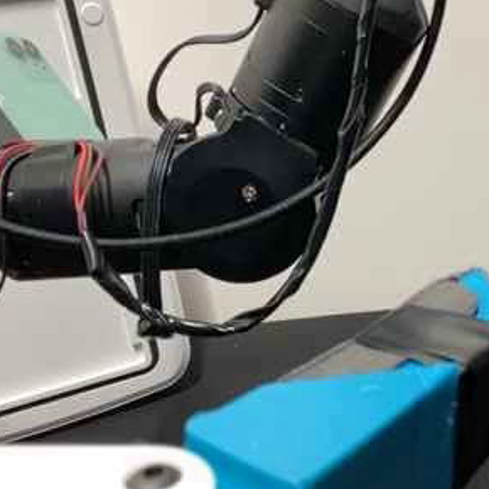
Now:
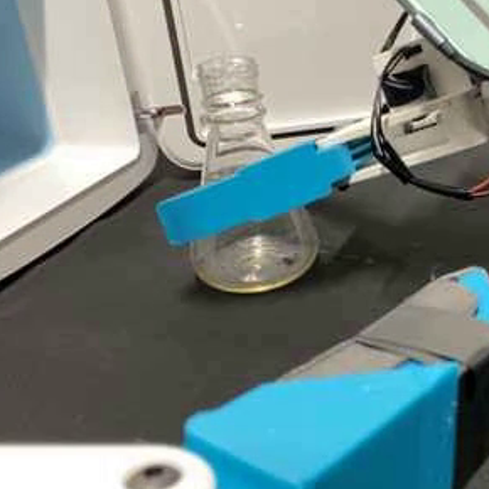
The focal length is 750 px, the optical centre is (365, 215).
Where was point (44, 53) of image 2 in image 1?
out of view
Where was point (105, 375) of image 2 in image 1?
out of view
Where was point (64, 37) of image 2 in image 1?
out of view
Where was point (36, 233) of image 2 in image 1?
out of view
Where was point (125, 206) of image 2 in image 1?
out of view
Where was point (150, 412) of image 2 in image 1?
out of view
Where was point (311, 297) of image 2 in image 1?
out of view
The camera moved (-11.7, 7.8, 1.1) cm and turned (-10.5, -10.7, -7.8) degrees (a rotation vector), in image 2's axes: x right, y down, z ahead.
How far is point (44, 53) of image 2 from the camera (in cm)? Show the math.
In image 1: out of view, so can't triangulate
Depth by eye ≈ 62.0 cm
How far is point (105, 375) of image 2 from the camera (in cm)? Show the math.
In image 1: out of view, so can't triangulate
Depth by eye ≈ 39.1 cm
